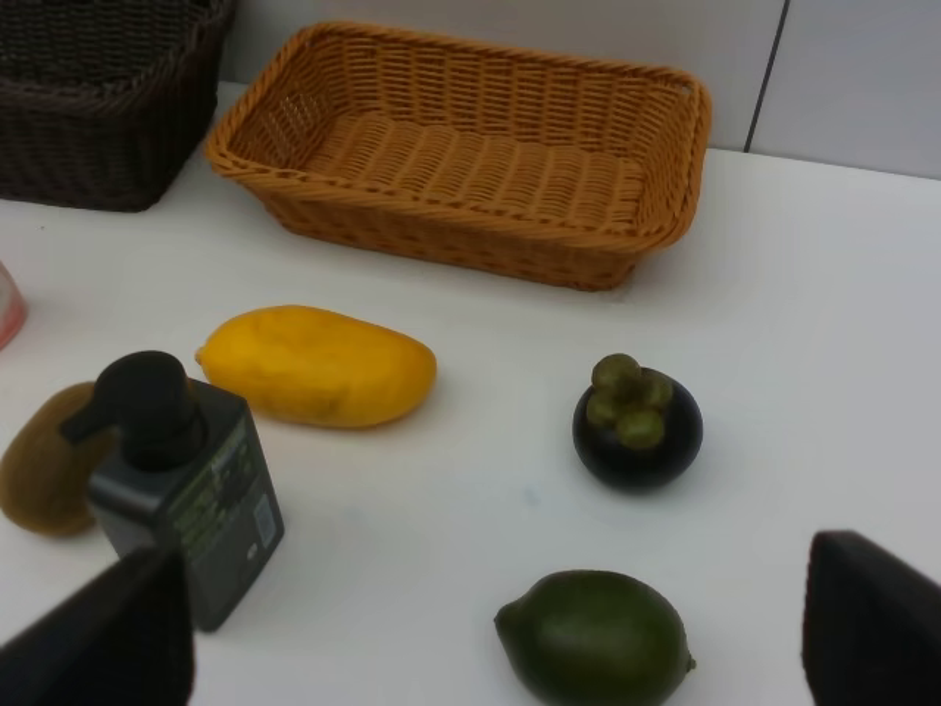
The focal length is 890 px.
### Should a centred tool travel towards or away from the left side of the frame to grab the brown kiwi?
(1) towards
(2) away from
1

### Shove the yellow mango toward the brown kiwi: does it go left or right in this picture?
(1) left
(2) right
1

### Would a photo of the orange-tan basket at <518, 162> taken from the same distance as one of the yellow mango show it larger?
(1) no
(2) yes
2

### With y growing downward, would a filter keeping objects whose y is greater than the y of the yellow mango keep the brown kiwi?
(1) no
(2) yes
2

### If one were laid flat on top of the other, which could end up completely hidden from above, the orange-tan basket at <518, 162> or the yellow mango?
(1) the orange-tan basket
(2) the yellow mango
2

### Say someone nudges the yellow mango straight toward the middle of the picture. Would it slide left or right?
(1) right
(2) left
1

